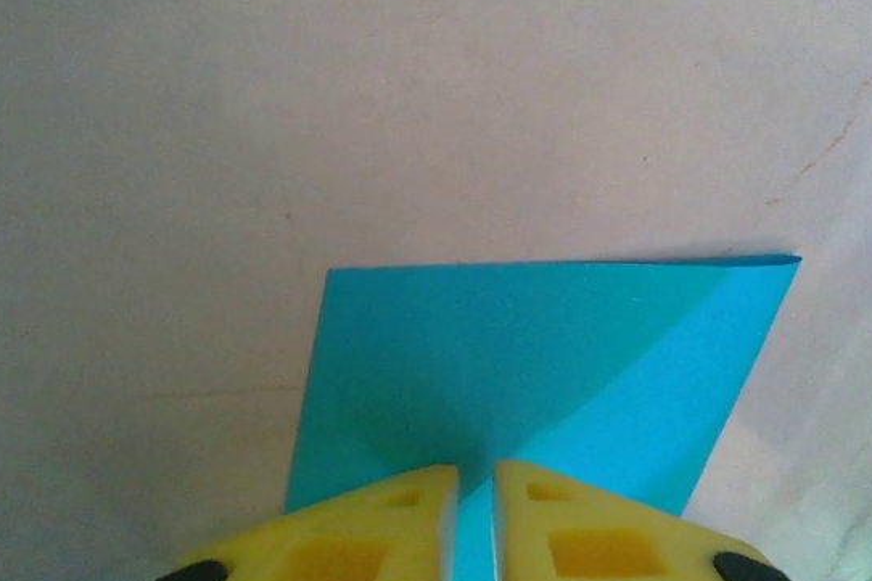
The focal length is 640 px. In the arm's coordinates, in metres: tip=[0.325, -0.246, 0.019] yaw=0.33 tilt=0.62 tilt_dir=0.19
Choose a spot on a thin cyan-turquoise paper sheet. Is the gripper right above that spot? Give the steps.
Thin cyan-turquoise paper sheet: pixel (596, 370)
Spot straight below the gripper: (463, 488)
Error right in the picture ≈ 0.024 m
Error up in the picture ≈ 0.012 m
Picture right, in the arm's axes = (cos(yaw), sin(yaw)) = (cos(0.33), sin(0.33)) = (0.946, 0.324)
Picture up, in the arm's axes = (-sin(yaw), cos(yaw)) = (-0.324, 0.946)
Move = error right * picture right + error up * picture up = 0.024 * (0.946, 0.324) + 0.012 * (-0.324, 0.946) = (0.019, 0.019) m
New position = tip + move = (0.325, -0.246) + (0.019, 0.019) = (0.344, -0.227) m
Length of the move = sqrt(0.019^2 + 0.019^2) = 0.027 m
Lined up (within 0.02 m)? 0.027 >= 0.02, so no
